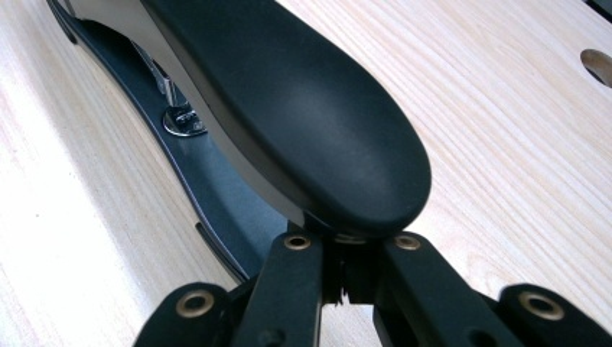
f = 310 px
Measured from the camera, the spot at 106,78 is 0.171 m away.
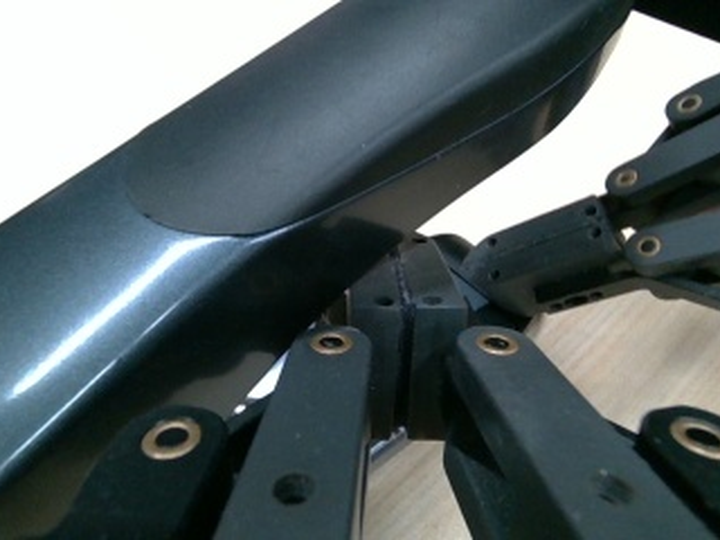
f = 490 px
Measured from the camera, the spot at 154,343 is 0.080 m away.
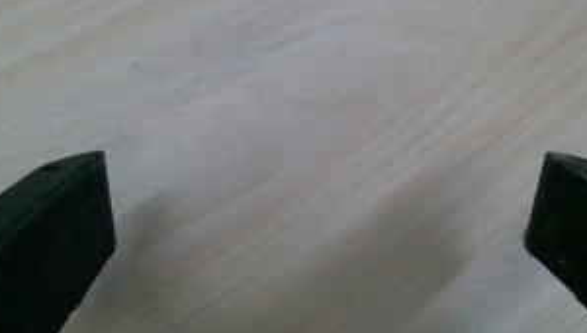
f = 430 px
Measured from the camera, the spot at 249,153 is 0.111 m away.
